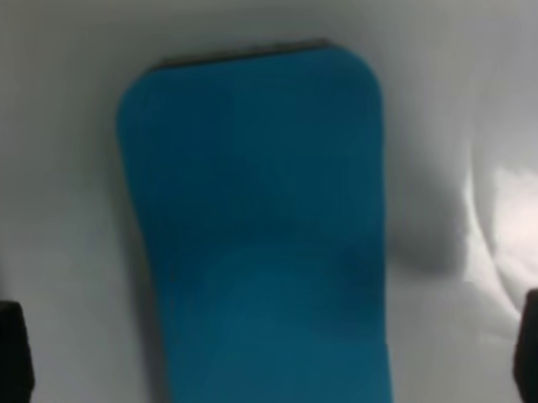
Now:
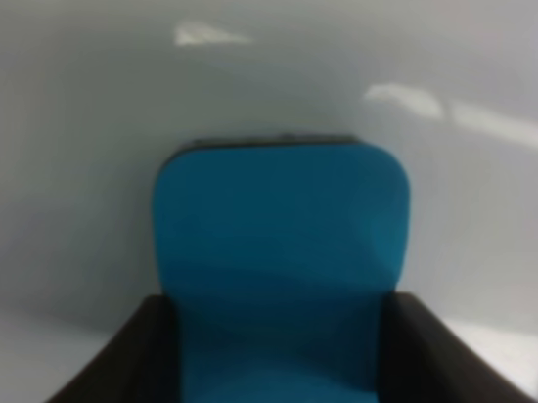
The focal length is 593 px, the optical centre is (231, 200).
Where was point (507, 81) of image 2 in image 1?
out of view
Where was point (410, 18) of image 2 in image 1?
out of view
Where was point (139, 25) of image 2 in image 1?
out of view
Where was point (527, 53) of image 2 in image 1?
out of view
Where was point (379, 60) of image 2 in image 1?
out of view
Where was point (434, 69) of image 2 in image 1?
out of view
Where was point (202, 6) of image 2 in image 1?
out of view
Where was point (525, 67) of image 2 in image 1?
out of view
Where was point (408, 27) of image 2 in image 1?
out of view
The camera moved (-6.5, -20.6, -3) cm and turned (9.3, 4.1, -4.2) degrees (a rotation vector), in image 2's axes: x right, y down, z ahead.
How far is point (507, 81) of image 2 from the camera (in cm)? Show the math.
In image 1: out of view, so can't triangulate
Depth by eye ~ 11.4 cm
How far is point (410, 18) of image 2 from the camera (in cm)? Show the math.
In image 1: out of view, so can't triangulate
Depth by eye ~ 10.9 cm
